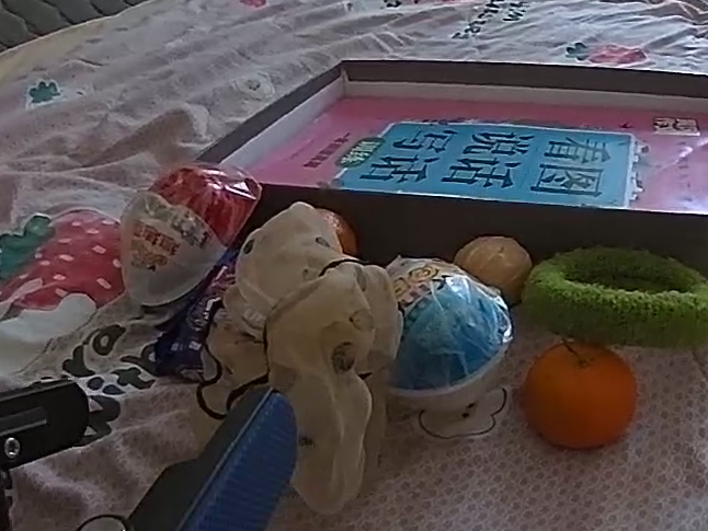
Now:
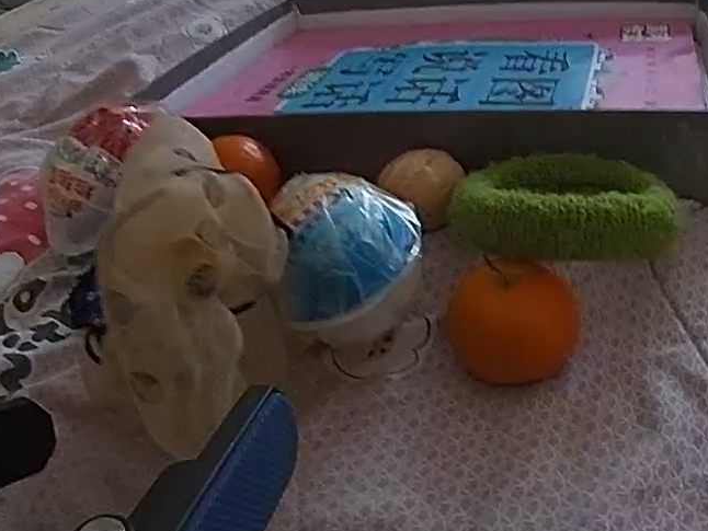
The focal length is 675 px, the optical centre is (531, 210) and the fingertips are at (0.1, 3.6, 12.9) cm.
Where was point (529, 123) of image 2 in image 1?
[581, 214]
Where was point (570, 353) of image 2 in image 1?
[628, 423]
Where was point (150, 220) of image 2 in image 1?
[313, 305]
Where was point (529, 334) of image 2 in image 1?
[597, 406]
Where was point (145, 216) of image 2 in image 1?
[309, 300]
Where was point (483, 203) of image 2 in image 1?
[561, 293]
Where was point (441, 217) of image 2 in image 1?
[510, 298]
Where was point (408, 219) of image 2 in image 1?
[499, 305]
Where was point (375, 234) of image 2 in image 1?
[477, 319]
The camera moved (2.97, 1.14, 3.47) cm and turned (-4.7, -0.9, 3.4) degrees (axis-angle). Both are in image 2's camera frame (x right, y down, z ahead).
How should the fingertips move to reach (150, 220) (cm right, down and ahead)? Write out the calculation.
Match in image 1: (313, 305)
Lens distortion: too large to triangulate
Depth by eye: about 12.5 cm
Right of the camera: about -8.0 cm
Down from the camera: about 0.2 cm
Offset = (right, down, depth) - fingertips = (-8.0, 0.2, 12.5) - (0.1, 3.6, 12.9) = (-8.1, -3.4, -0.4) cm
Would the fingertips close on that exact spot? no
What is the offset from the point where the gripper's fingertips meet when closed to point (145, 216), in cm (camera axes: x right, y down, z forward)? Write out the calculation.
Match in image 1: (309, 300)
Lens distortion: too large to triangulate
Depth by eye: about 12.5 cm
Right of the camera: about -8.1 cm
Down from the camera: about 0.1 cm
Offset = (right, down, depth) - fingertips = (-8.1, 0.1, 12.5) - (0.1, 3.6, 12.9) = (-8.2, -3.5, -0.4) cm
Would the fingertips close on that exact spot? no
